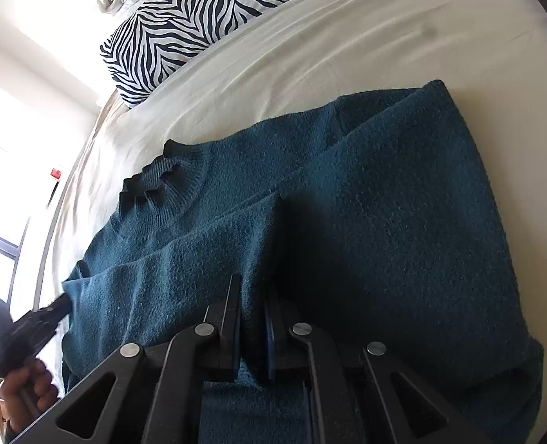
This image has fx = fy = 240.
**Question:** So how far away from us is the teal sweater seen at <336, 203> in this picture, in cm? A rough figure will do.
**Answer:** 13 centimeters

**Question:** i need the depth for pixel <168, 291>
[cm] A rough figure will do.
**Answer:** 16 centimeters

**Question:** Give me the range from the camera to pixel <115, 98>. [cm] A rough figure will do.
**Answer:** 94 centimeters

